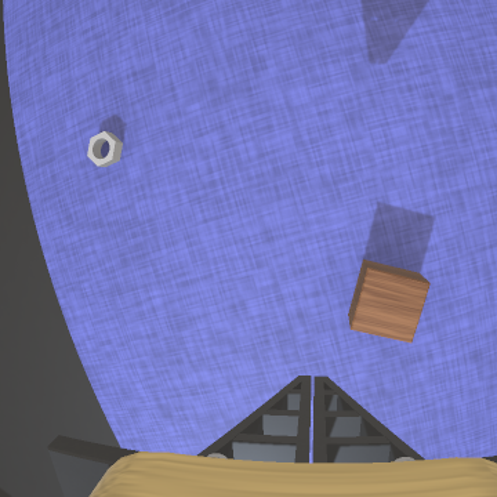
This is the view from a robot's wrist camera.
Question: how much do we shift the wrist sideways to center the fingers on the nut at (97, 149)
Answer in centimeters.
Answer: 13.7 centimeters left

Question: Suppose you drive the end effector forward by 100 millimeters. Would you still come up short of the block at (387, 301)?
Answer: nope

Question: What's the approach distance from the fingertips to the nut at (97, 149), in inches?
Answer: 4.6 inches

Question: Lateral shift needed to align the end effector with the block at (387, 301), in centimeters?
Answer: 3.8 centimeters right

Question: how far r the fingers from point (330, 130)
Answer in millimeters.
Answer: 151 millimeters

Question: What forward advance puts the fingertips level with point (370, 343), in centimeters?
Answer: 11.4 centimeters

